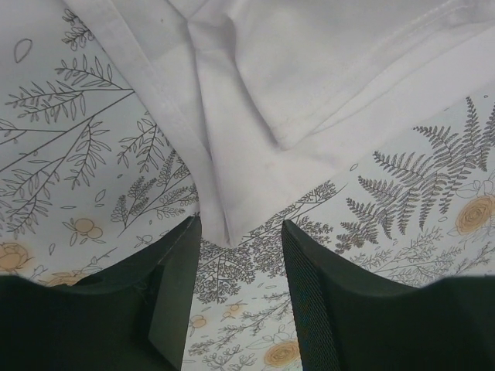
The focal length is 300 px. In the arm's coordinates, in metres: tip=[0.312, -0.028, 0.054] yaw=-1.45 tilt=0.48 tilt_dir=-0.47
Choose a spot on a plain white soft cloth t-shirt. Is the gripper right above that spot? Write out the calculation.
Plain white soft cloth t-shirt: at (260, 69)
Where the gripper would land: (222, 192)
Error right in the image ≈ 0.022 m
Error up in the image ≈ 0.067 m
Image right, in the arm's axes = (cos(yaw), sin(yaw)) = (cos(-1.45), sin(-1.45)) = (0.121, -0.993)
Image up, in the arm's axes = (-sin(yaw), cos(yaw)) = (0.993, 0.121)
Move = error right × image right + error up × image up = 0.022 × (0.121, -0.993) + 0.067 × (0.993, 0.121) = (0.069, -0.014) m
Target = tip + move = (0.312, -0.028) + (0.069, -0.014) = (0.381, -0.042) m
Length of the move = √(0.069² + (-0.014)²) = 0.070 m
Lined up (within 0.02 m)? 0.070 ≥ 0.02, so no
